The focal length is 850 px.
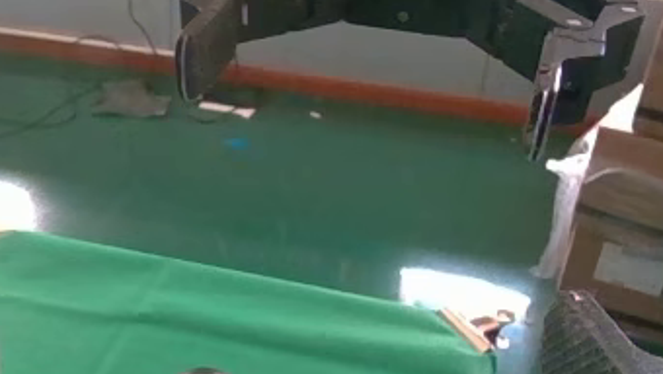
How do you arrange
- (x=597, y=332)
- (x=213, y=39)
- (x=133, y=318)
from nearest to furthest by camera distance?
(x=597, y=332), (x=213, y=39), (x=133, y=318)

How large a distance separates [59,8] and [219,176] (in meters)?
1.305

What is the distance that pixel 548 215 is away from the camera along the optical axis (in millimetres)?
2758

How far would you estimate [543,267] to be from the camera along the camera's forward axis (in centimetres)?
235.0

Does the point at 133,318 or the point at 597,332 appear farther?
the point at 133,318

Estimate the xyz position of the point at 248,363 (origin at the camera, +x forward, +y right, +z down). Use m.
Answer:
(0.760, -0.076, 0.161)

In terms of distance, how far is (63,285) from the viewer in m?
0.829

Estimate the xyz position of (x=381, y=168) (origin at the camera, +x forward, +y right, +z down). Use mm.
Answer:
(2967, 159, -58)

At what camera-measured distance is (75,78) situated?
3481mm

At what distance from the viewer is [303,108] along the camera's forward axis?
3.358 m

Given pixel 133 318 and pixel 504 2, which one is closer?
pixel 504 2

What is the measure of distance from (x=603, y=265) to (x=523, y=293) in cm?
36.7

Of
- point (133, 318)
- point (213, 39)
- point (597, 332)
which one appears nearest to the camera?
point (597, 332)

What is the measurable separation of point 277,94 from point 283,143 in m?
0.445

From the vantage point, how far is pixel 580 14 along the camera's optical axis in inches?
12.33

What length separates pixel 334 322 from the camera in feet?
2.719

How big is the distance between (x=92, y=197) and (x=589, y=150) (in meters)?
1.497

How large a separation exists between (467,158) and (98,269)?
2.324 m

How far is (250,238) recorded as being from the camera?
2512 millimetres

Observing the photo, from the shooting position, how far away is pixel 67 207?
2602mm

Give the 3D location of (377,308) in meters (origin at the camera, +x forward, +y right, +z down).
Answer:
(0.860, 0.044, 0.123)

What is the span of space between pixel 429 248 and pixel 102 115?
54.83 inches
